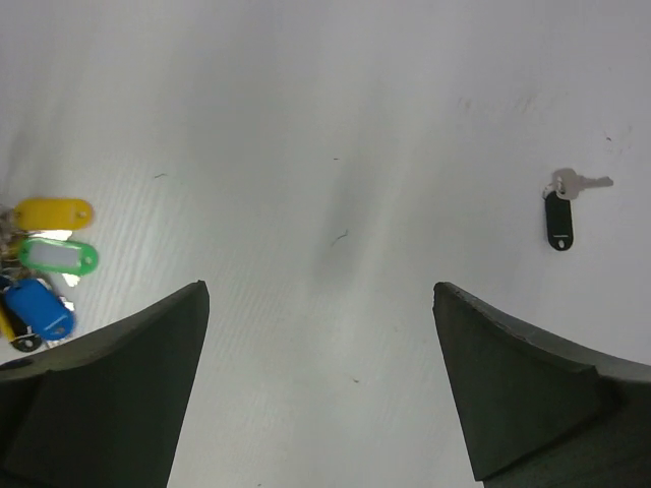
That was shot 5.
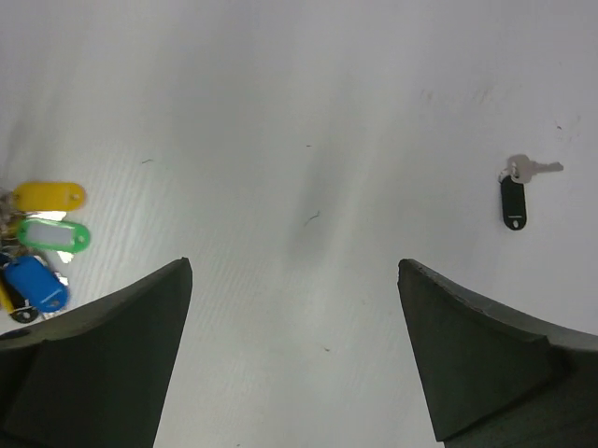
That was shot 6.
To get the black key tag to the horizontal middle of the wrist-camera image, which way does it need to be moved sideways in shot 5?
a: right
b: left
b

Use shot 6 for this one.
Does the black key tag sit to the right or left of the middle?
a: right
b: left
a

